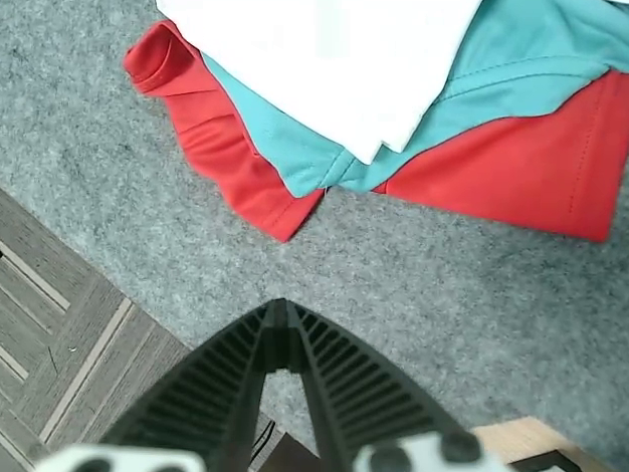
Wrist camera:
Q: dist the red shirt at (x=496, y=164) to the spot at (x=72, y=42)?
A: I get 10.5 in.
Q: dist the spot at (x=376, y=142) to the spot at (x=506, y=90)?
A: I get 2.6 in.
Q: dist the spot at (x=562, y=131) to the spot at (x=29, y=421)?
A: I get 55.1 in.
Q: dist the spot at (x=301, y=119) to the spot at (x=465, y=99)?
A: I get 3.2 in.
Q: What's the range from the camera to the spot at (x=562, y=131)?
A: The depth is 8.4 in.
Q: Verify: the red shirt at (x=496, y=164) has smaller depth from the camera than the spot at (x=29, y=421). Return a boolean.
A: true
